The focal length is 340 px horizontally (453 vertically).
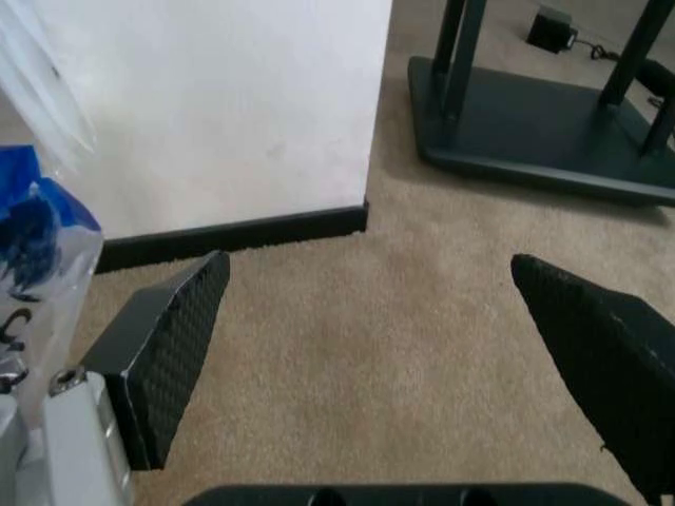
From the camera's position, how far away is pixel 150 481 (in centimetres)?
42.5

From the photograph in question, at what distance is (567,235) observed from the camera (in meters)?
0.76

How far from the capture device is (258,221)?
24.81 inches

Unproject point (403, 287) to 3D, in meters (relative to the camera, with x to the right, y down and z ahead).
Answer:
(0.132, 0.046, 0.644)

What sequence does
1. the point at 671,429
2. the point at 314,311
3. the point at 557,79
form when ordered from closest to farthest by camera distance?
the point at 671,429, the point at 314,311, the point at 557,79

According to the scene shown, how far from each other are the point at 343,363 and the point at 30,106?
1.471 feet

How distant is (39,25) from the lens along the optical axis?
38.7 cm

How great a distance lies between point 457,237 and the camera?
28.75 inches

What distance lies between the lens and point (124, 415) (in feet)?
0.23

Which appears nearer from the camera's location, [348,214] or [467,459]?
[467,459]

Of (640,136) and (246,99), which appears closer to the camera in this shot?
(246,99)

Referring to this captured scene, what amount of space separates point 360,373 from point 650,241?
0.74m

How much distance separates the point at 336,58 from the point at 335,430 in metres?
0.41

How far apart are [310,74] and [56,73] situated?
0.32 metres

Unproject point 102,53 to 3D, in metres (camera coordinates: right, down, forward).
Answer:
(-0.291, -0.191, 0.427)

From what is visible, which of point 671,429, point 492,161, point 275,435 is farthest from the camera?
point 492,161

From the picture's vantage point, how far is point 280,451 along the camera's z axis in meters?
0.46

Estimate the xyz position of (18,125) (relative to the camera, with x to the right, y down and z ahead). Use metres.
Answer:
(-0.403, -0.124, 0.433)

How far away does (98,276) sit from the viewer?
22.96 inches

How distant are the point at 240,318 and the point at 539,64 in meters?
1.47

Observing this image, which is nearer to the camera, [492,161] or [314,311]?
[314,311]

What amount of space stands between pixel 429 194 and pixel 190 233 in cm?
53.1

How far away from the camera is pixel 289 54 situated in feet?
1.62
